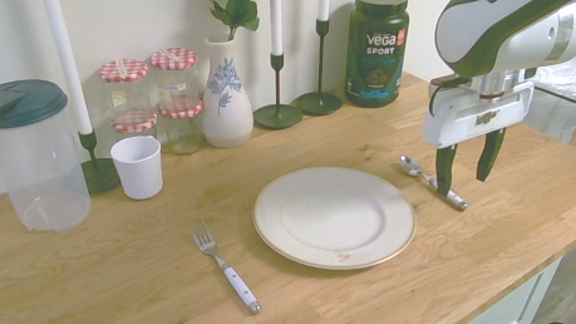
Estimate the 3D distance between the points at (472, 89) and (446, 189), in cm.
16.4
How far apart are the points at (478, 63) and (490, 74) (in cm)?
13.5
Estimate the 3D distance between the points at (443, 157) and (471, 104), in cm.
8.8
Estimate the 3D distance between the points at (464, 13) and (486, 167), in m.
0.34
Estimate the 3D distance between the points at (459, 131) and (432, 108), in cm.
6.4
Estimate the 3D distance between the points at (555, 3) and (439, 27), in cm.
14.6
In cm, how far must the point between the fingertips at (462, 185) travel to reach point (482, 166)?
4.7
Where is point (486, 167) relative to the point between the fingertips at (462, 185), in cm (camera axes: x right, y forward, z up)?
3.9, -0.2, 2.9
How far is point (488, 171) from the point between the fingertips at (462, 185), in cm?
4.9
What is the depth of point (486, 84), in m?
0.69
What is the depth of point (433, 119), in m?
0.70
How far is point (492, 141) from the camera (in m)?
0.79
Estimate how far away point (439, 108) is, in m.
0.69
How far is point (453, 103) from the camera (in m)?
0.69
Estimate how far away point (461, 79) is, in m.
0.70
